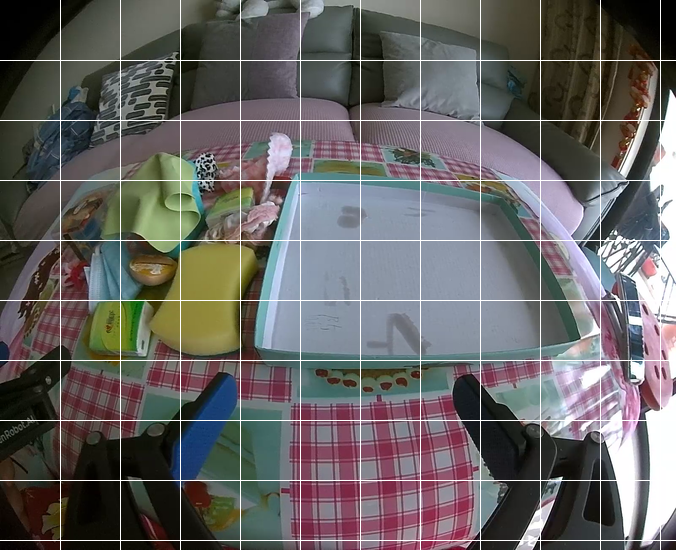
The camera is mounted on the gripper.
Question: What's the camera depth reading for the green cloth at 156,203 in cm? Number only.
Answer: 17.1

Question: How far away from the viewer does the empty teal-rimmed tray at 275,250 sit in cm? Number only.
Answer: 21.2

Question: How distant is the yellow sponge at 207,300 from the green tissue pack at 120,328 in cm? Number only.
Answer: 9.0

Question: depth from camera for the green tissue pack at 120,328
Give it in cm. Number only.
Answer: 15.7

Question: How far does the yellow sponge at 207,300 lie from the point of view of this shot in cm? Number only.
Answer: 17.7

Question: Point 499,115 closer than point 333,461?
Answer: no

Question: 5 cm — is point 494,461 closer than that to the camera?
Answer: no

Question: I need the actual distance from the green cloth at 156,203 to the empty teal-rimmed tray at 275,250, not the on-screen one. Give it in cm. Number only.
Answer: 12.0

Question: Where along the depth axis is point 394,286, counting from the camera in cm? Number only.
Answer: 23.0

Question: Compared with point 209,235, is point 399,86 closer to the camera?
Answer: no

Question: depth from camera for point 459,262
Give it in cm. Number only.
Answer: 25.4

